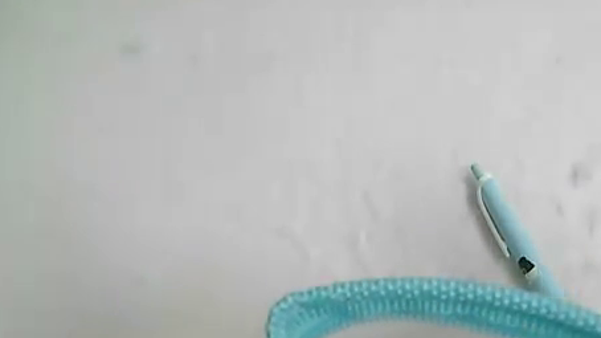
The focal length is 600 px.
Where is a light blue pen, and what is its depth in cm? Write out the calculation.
Pixel: (516, 247)
Endpoints: (471, 171), (545, 293)
Span in the image = sqrt((545 - 471)^2 + (293 - 171)^2) = 143 px
Physical span ≈ 6.5 cm
Depth = focal length * physical span / span in the image = 600 * 6.5 / 143 = 27.3 cm
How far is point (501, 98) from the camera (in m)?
0.290
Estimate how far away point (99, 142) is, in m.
0.321
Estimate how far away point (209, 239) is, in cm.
30.2
